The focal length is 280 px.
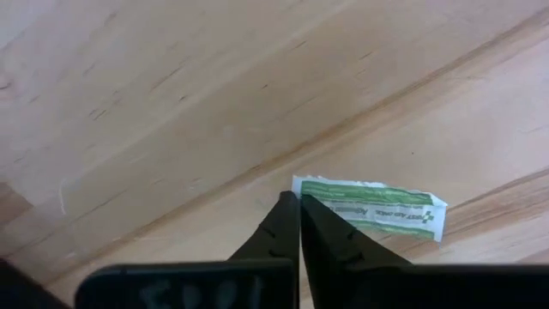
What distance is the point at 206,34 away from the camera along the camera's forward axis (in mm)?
71

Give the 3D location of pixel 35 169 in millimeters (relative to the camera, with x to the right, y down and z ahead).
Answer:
(-81, 4, 92)

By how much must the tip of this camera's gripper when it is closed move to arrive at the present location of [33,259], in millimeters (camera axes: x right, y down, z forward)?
(-110, 23, 4)

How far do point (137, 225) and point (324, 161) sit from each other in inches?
2.85

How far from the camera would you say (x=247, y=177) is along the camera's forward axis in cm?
9.0

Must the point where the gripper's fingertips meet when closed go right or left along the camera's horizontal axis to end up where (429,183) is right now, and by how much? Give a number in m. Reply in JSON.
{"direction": "right", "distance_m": 0.039}

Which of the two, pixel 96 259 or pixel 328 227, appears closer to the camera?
pixel 328 227

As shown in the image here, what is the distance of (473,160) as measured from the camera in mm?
84

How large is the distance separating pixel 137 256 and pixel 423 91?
0.382 feet

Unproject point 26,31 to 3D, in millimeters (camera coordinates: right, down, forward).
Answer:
(-66, -33, 72)

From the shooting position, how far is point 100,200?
0.097m

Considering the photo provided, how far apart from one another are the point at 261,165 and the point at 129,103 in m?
0.043

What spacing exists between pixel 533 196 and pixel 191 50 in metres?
0.115

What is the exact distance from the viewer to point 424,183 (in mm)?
89

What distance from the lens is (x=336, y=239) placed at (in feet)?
0.228

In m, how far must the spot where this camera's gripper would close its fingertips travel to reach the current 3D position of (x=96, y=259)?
0.086

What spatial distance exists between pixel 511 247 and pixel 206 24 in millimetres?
127

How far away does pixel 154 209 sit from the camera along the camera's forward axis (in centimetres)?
9.8

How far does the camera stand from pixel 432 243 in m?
0.102

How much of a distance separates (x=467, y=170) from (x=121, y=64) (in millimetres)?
107

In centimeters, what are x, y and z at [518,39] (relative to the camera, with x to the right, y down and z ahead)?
(6.0, -2.9, 6.8)

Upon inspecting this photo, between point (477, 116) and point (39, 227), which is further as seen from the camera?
point (39, 227)

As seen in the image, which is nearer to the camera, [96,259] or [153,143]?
[153,143]

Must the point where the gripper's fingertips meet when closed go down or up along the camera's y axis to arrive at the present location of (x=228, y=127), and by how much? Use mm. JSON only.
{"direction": "up", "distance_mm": 28}

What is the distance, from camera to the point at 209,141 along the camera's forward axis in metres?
0.085
